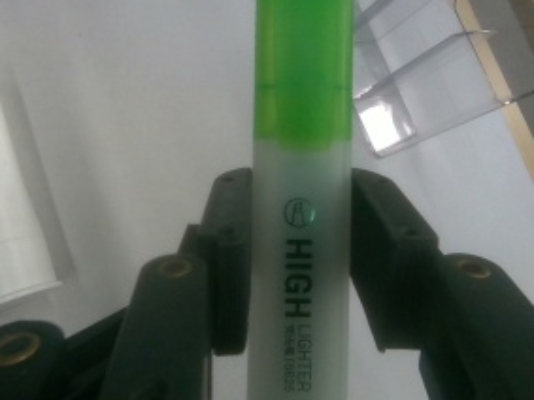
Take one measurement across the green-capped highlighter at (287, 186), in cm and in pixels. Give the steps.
True span ≈ 1.9 cm
Opposite edges: (254, 186), (350, 188)
Apparent span = √((350 - 254)² + (188 - 186)²) = 96 px
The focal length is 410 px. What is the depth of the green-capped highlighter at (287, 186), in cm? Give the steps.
Depth = focal length · true span / apparent span = 410 · 1.9 / 96 = 8.1 cm
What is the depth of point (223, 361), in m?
0.18
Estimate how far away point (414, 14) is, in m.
0.22
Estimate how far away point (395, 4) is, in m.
0.23
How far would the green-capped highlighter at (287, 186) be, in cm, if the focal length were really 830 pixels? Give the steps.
Depth = focal length · true span / apparent span = 830 · 1.9 / 96 = 16.4 cm
